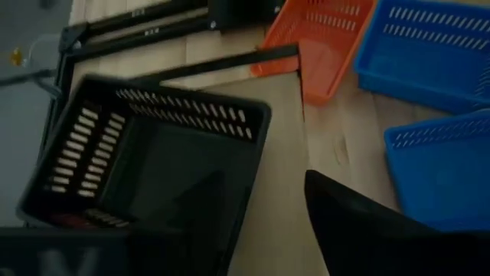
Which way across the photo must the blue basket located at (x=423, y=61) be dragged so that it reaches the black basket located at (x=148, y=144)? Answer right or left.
left
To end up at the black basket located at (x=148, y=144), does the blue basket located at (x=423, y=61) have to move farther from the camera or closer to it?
closer
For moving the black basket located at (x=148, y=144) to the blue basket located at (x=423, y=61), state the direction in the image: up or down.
up
